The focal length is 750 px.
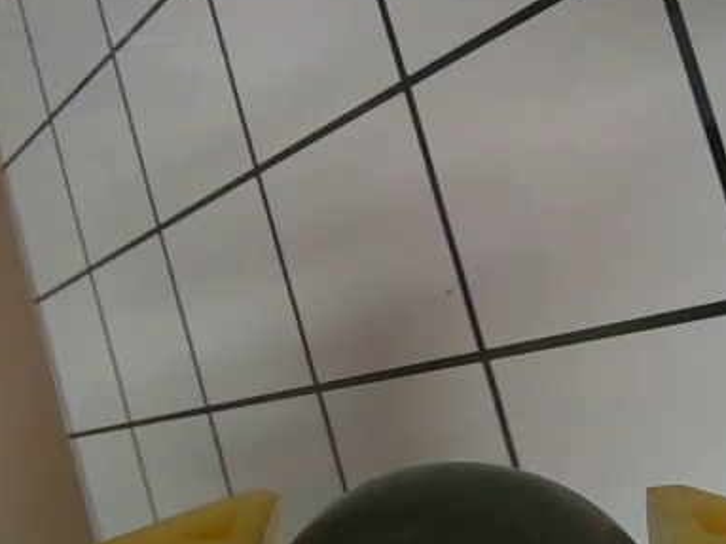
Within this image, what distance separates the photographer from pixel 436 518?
0.086m

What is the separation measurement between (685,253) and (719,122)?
0.037 meters

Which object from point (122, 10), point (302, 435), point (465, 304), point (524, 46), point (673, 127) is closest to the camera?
point (673, 127)

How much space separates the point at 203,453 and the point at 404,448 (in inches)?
6.43

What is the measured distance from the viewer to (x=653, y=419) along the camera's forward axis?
0.705 feet

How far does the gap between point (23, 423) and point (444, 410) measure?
1.434ft

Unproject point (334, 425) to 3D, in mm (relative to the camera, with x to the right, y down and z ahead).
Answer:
(-12, 67, 331)

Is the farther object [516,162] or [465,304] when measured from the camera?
[465,304]

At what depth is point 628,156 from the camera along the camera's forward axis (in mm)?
206

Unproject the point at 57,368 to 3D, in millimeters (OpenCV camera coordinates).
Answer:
(-216, 69, 562)

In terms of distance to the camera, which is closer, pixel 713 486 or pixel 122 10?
pixel 713 486

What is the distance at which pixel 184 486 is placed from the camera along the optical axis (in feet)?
1.466

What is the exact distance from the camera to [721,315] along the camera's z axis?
0.194 meters

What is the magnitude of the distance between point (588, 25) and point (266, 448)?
0.834ft

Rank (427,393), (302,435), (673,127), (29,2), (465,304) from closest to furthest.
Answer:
1. (673,127)
2. (465,304)
3. (427,393)
4. (302,435)
5. (29,2)

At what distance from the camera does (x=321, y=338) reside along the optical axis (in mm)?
328

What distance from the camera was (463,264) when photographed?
26.0cm

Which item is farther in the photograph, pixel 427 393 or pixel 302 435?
pixel 302 435

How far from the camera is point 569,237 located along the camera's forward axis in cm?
22.6

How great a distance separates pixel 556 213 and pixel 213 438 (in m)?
0.254

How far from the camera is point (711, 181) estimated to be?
190mm

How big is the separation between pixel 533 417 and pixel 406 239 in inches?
3.14

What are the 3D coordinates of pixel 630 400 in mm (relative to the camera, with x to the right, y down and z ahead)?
(81, 39, 219)
